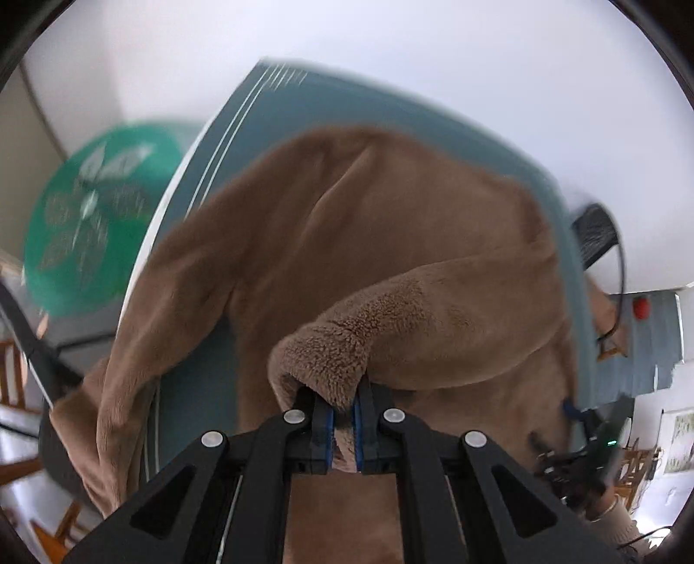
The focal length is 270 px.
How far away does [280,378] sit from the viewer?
100mm

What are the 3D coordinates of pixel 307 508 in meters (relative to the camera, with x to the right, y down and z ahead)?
(-0.031, 0.176, 0.165)

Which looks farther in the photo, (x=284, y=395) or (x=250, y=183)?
(x=250, y=183)

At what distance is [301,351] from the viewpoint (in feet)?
0.322

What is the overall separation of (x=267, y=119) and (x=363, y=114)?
0.152 meters

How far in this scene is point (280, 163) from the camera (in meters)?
0.238

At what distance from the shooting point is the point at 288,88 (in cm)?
33.4

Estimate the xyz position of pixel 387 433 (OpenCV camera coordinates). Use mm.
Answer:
(13, 41, 70)

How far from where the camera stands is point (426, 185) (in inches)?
11.44

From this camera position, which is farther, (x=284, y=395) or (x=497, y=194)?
(x=497, y=194)

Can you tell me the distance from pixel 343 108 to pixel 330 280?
302mm

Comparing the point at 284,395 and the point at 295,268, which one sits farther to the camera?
the point at 295,268

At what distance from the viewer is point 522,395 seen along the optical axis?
0.243 m

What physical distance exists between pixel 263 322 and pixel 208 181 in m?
0.170

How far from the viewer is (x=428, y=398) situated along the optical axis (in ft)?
0.718

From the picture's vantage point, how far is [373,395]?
0.088m

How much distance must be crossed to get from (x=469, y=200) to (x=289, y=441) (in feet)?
1.112
